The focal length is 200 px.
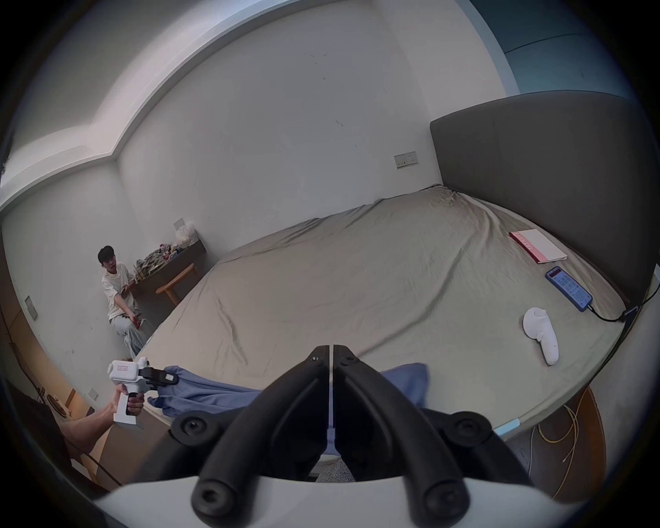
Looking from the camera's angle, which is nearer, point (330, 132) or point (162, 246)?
point (330, 132)

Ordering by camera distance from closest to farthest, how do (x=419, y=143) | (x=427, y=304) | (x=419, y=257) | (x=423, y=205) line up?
(x=427, y=304)
(x=419, y=257)
(x=423, y=205)
(x=419, y=143)

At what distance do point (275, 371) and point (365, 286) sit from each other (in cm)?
35.2

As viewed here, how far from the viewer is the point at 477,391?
221 millimetres

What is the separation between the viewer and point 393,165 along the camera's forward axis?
4.203 feet

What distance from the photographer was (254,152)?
1292 mm

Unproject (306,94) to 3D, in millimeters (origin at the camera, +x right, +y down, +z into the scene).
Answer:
(-173, -1229, 1057)

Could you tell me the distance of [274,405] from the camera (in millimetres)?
57

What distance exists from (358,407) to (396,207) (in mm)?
1235

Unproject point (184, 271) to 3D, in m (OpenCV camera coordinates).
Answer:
(-1.209, 0.058, 1.340)

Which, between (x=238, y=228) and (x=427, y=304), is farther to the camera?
(x=238, y=228)

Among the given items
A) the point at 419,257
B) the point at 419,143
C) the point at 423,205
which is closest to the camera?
the point at 419,257

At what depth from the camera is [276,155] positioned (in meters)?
1.30

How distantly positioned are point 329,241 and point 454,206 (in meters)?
0.71

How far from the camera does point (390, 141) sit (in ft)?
3.91

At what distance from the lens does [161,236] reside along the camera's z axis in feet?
5.67

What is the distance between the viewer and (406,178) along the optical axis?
4.319 ft

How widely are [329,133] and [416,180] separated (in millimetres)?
737

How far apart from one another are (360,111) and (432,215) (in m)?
0.92

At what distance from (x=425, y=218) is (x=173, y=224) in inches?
90.86

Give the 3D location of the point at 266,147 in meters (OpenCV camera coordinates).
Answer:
(-0.485, -0.892, 1.274)

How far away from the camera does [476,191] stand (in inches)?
33.30

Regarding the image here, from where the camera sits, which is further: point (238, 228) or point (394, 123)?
point (238, 228)
